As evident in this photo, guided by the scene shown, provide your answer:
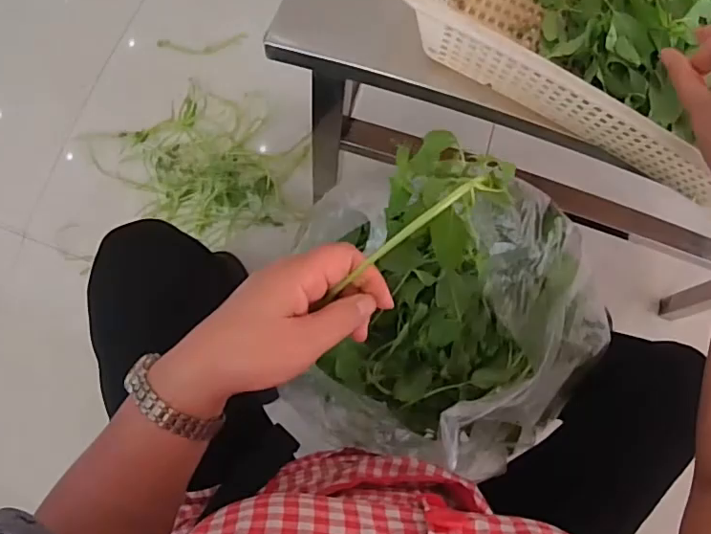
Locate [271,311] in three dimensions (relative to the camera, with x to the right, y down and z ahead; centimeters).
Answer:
(-4.8, 2.5, 33.2)

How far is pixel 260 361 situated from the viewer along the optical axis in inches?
13.07

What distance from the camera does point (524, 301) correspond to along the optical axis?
0.619m

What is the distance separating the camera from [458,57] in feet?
1.534

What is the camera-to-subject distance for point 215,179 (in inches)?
40.36

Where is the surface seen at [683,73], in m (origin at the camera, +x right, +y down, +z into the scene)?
(0.225, -0.132, 0.344)

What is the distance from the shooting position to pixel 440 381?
619 millimetres

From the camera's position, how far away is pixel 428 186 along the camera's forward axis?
0.404 meters

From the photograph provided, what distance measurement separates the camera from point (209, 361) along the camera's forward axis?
32.5 cm

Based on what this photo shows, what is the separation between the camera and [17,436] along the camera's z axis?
2.894 ft

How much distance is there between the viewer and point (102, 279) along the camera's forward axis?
1.679ft
